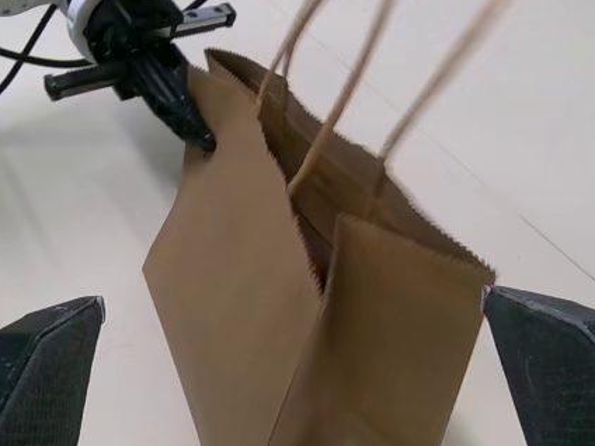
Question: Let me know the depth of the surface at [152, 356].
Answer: 29 cm

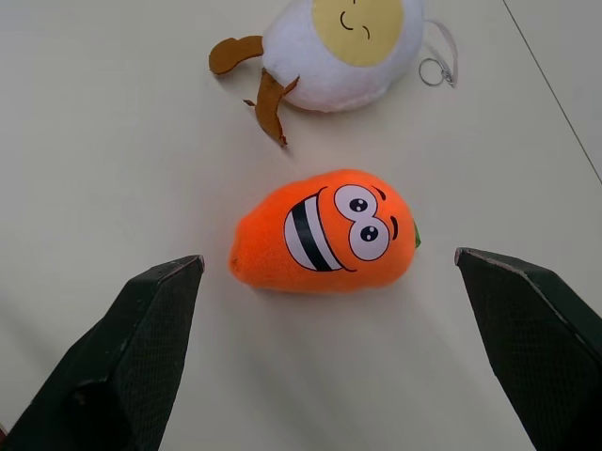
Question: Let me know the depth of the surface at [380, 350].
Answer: 23 cm

